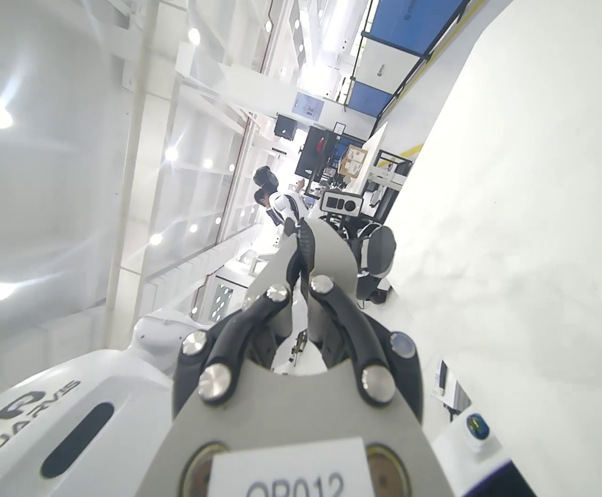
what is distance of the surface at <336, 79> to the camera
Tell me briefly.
Roughly 562.6 cm from the viewpoint.
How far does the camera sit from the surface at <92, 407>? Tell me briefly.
The surface at <92, 407> sits about 25.5 cm away.
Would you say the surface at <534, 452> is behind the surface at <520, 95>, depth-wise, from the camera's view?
no
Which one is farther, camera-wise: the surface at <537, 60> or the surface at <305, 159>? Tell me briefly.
My answer is the surface at <305, 159>.
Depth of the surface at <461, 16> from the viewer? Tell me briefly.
It's about 249.2 cm away.
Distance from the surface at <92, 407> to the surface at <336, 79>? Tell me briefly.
Looks like 700.1 cm.
